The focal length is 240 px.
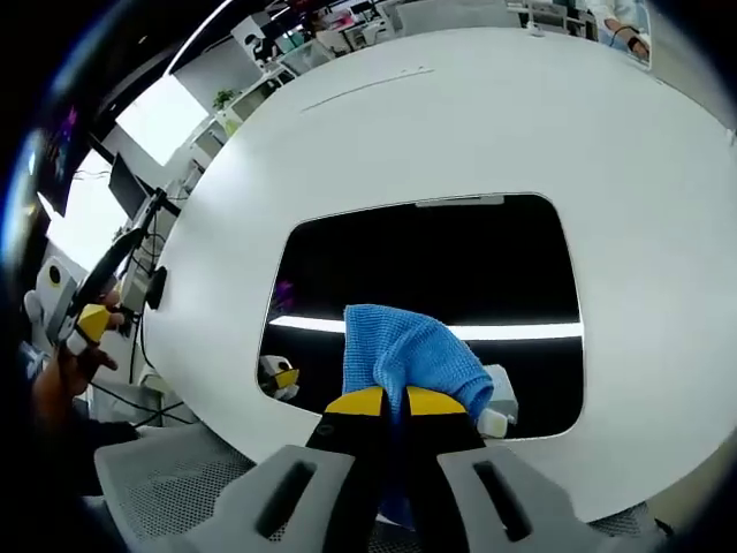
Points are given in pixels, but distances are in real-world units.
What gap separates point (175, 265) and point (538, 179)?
606 mm

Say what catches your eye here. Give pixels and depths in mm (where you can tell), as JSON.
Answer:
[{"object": "blue cloth", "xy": [411, 351], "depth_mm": 114}, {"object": "mirror", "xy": [438, 259]}]

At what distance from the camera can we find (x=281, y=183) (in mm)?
287

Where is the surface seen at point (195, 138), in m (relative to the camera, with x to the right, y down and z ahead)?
(-3.276, -2.501, 2.764)

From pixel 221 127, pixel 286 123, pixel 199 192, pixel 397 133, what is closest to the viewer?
pixel 397 133

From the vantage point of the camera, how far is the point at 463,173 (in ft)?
0.597

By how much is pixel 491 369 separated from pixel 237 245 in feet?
0.992

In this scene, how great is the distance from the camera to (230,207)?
33.3cm

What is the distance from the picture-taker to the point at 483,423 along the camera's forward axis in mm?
100

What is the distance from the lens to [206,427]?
0.180 metres

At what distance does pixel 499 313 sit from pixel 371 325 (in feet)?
0.241

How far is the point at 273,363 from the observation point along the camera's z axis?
17.5 centimetres

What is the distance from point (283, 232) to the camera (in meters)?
0.238

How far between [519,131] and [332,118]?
28.9 cm

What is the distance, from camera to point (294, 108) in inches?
17.84

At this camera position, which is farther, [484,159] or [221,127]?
[221,127]

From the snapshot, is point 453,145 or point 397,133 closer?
point 453,145

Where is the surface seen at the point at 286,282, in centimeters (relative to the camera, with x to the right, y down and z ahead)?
(-8.3, 0.2, 20.2)
